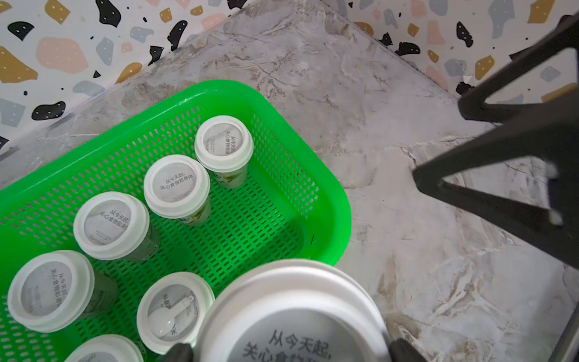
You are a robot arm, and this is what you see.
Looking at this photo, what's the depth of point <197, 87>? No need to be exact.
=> It's roughly 339 mm from the lens.
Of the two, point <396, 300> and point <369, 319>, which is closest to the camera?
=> Point <369, 319> is nearer the lens.
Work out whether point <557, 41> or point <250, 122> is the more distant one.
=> It's point <250, 122>.
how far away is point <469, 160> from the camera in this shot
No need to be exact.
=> About 117 mm.
